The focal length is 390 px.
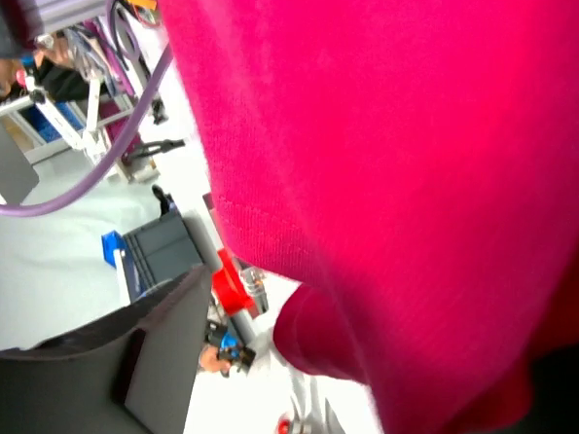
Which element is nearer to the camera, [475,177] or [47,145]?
[475,177]

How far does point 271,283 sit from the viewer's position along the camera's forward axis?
570mm

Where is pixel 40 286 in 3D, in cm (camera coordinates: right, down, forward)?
(-136.4, 38.1, 205.3)

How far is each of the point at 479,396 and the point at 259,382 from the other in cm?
107.5

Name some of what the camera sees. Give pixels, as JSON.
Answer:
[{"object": "cloth", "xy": [413, 180]}]

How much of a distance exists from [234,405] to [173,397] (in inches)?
41.21

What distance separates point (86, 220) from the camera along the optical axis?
87.67 inches

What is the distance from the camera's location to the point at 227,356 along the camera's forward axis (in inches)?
37.91

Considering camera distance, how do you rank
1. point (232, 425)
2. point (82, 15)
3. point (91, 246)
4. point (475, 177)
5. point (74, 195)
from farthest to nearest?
point (91, 246) → point (232, 425) → point (82, 15) → point (74, 195) → point (475, 177)

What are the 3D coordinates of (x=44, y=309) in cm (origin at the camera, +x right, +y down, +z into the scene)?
(-131.4, 49.8, 200.9)

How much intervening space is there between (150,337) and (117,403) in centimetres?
1.7

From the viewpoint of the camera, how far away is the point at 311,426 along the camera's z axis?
0.921 m

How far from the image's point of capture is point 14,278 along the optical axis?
6.748 ft

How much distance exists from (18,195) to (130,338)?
90.4 cm

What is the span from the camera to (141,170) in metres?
2.376

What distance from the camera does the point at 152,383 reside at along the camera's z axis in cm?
8.6

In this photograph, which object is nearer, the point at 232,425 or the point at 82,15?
the point at 82,15

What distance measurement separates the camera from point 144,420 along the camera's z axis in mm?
81
